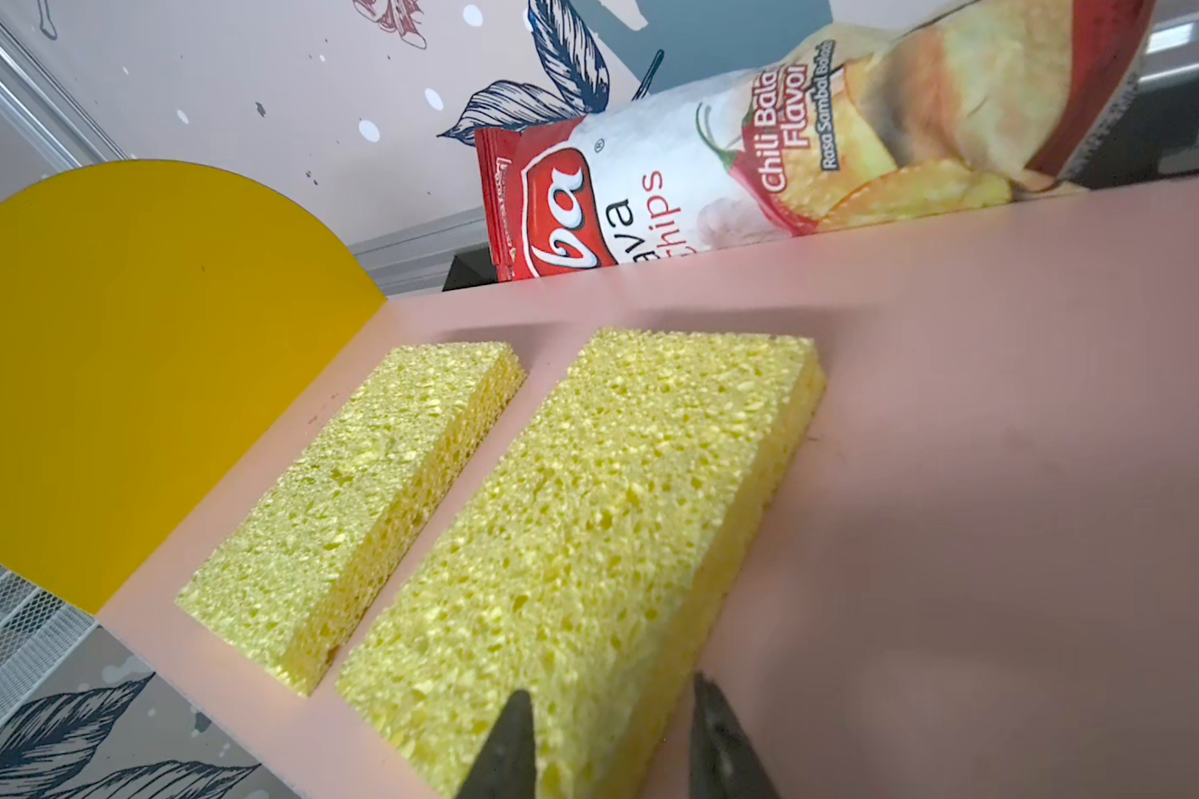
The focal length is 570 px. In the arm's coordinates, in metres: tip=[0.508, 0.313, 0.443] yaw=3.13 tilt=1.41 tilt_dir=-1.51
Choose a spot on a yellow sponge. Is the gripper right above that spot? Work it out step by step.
Yellow sponge: pixel (578, 557)
Going straight down, the gripper lands at: (633, 744)
Error right in the picture ≈ -0.010 m
Error up in the picture ≈ 0.039 m
Picture right, in the arm's axes = (cos(yaw), sin(yaw)) = (cos(3.13), sin(3.13)) = (-1.000, 0.012)
Picture up, in the arm's axes = (-sin(yaw), cos(yaw)) = (-0.012, -1.000)
Move = error right · picture right + error up · picture up = -0.010 · (-1.000, 0.012) + 0.039 · (-0.012, -1.000) = (0.010, -0.039) m
New position = tip + move = (0.508, 0.313) + (0.010, -0.039) = (0.518, 0.274) m
Length of the move = √(0.010² + (-0.039)²) = 0.040 m
Lined up (within 0.02 m)? 0.040 ≥ 0.02, so no
